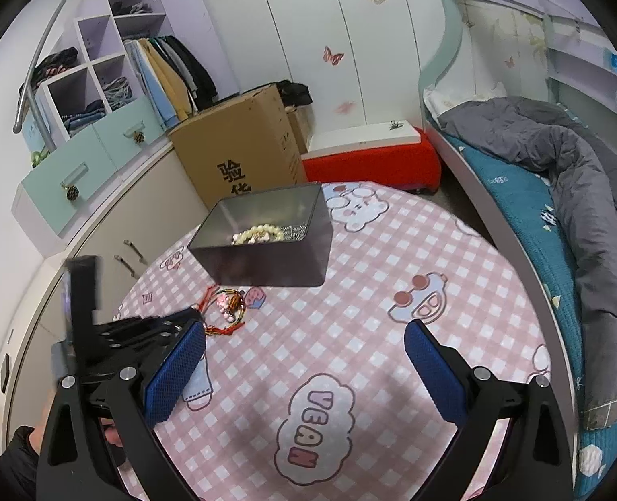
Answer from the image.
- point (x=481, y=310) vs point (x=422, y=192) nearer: point (x=481, y=310)
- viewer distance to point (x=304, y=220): 31.4 cm
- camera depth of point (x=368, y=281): 24.3 cm
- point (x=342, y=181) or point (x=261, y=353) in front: point (x=261, y=353)
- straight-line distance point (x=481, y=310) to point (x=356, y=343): 12.1 cm
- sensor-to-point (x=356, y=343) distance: 20.1 cm
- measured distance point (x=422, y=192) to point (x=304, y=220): 133.5 cm
